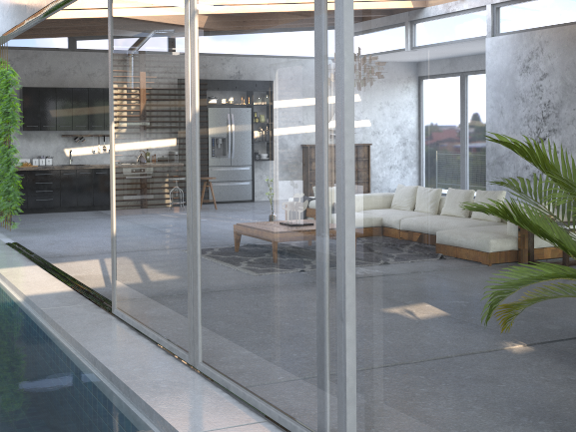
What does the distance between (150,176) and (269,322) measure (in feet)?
6.58

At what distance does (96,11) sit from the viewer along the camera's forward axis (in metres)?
13.6

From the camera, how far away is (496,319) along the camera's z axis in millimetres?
3031

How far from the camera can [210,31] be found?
4.98 meters

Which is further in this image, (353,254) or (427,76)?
(353,254)

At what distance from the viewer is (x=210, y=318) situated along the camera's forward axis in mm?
5185

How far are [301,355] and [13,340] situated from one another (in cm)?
310

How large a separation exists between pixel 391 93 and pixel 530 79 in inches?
31.4

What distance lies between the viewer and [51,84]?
53.9ft

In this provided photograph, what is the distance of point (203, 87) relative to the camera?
5.12 m

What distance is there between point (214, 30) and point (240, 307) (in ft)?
5.09

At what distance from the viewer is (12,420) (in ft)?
15.4

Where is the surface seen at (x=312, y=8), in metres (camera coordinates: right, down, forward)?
(0.11, -0.92, 3.89)

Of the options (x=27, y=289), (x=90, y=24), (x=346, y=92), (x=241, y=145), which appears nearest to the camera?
(x=346, y=92)

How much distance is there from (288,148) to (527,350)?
5.48 feet

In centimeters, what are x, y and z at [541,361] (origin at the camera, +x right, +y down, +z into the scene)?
(80, 46, 285)

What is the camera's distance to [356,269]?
3.84 m

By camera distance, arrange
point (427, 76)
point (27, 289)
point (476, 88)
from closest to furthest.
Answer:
1. point (476, 88)
2. point (427, 76)
3. point (27, 289)

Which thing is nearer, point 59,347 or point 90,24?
point 59,347

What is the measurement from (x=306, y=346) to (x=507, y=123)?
1.63 m

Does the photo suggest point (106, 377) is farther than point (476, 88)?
Yes

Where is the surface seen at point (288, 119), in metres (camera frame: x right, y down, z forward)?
(0.00, -0.46, 4.16)

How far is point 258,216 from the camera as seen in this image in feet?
14.8
